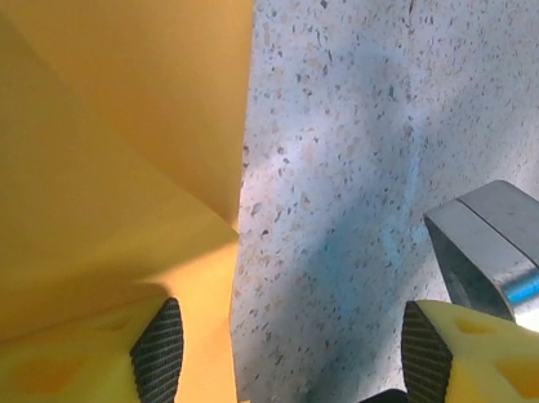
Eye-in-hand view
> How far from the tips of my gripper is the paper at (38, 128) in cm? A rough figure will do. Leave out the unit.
6
